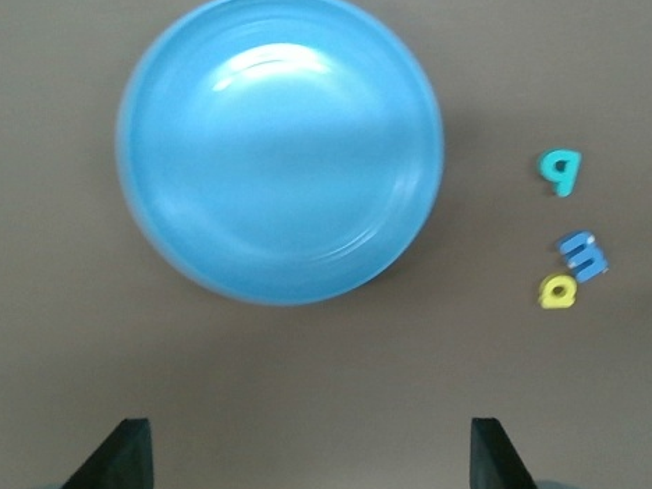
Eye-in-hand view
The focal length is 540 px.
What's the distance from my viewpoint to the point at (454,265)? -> roughly 389 millimeters
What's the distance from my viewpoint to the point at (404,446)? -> roughly 438 millimeters
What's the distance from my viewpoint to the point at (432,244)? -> roughly 383 millimeters
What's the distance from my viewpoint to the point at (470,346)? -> roughly 411 millimeters
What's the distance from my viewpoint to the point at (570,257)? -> roughly 385 millimeters
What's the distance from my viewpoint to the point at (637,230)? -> roughly 384 millimeters
